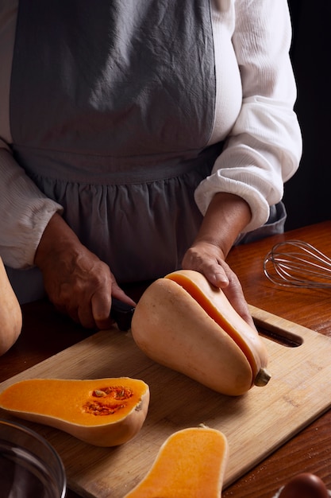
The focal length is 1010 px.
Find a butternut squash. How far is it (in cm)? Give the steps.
Pixel: (199, 333)
Endpoints: (144, 293), (266, 383)
Size in the image = sqrt((266 - 144)^2 + (383 - 293)^2) = 152 px
Physical size ≈ 21.0 cm
Distance = focal length * physical size / size in the image = 1010 * 21.0 / 152 = 139.5 cm
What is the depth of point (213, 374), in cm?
137.6
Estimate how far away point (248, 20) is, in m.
1.718
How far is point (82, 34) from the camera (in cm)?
162.4
